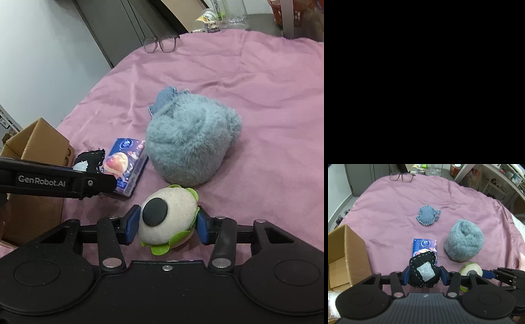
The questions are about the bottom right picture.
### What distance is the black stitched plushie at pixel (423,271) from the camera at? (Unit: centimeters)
12.4 cm.

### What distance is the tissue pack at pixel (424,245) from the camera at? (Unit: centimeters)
18.9 cm.

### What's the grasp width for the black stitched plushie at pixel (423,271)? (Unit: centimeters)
4.2 cm.

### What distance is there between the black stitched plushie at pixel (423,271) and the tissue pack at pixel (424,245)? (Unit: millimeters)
74 mm.

